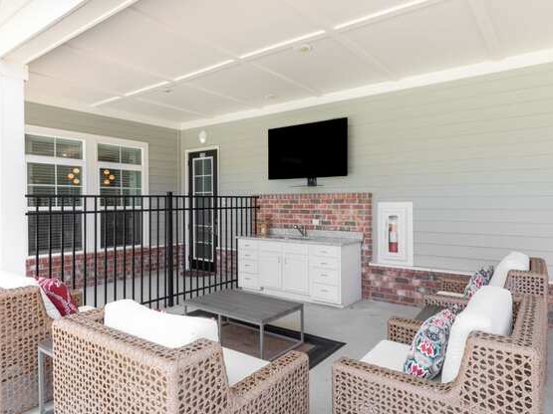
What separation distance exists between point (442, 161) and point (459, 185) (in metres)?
0.34

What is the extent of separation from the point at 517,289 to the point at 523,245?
1577 mm

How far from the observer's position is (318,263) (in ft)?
15.4

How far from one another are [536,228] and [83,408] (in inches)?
165

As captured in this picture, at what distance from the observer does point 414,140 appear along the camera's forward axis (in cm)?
450

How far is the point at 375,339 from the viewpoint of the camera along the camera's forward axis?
348 centimetres

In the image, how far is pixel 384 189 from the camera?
4.76 m

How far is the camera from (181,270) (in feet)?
22.7

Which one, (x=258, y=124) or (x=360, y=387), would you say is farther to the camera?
(x=258, y=124)

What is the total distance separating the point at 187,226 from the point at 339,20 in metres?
4.79

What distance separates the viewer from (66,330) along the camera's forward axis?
166 centimetres

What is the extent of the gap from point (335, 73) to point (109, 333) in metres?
3.84

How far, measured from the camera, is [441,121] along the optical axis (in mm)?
4296

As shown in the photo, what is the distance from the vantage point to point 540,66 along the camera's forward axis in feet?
12.1

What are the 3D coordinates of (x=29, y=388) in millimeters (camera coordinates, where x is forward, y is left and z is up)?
(2276, 1485, -1095)

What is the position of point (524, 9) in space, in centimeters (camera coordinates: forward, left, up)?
(290, -201, 160)

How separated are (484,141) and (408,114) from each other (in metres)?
0.95

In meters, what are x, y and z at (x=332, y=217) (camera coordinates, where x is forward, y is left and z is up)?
(5.21, -0.80, -0.15)

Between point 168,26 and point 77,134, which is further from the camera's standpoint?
point 77,134

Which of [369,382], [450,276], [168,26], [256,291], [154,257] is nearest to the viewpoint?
[369,382]

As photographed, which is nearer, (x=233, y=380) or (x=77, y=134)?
(x=233, y=380)

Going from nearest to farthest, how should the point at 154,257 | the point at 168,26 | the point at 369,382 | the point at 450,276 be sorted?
the point at 369,382, the point at 168,26, the point at 450,276, the point at 154,257

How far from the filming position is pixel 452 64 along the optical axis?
13.3ft
